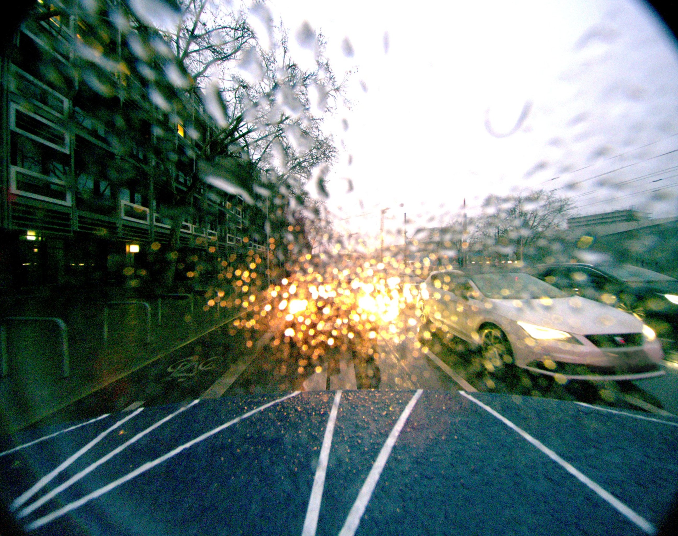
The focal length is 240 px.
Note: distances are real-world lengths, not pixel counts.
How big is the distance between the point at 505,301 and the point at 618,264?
4834 cm

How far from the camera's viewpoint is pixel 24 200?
34.5ft

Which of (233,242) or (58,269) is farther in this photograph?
(233,242)

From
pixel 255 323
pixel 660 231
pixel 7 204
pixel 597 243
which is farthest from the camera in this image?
pixel 597 243

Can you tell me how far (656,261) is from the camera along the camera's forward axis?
30719mm

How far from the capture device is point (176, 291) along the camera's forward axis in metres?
11.7

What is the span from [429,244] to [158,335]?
8114cm

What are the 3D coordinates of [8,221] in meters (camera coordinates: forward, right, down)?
(9.17, -12.78, -1.91)

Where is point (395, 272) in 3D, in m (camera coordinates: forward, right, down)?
(12.26, 2.83, 0.09)

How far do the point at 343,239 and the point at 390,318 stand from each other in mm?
54315

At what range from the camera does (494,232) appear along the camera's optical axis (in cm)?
5618

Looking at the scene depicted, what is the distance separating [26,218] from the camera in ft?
32.1

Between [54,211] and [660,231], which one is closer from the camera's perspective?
[54,211]

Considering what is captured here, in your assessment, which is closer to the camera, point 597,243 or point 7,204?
point 7,204

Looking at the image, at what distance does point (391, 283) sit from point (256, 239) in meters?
39.6

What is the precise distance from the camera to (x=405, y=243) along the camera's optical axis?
38393mm

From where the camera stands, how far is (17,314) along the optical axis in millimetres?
7952

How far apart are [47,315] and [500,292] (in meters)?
13.5

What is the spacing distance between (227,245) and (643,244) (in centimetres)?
5466

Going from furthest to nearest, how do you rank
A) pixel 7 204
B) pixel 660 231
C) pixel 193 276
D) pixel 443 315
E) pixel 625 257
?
pixel 625 257, pixel 660 231, pixel 193 276, pixel 7 204, pixel 443 315

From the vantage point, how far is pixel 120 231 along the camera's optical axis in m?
14.2

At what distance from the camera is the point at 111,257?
2002 cm

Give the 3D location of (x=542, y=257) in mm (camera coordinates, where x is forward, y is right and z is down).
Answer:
(48585, 41342, -2729)
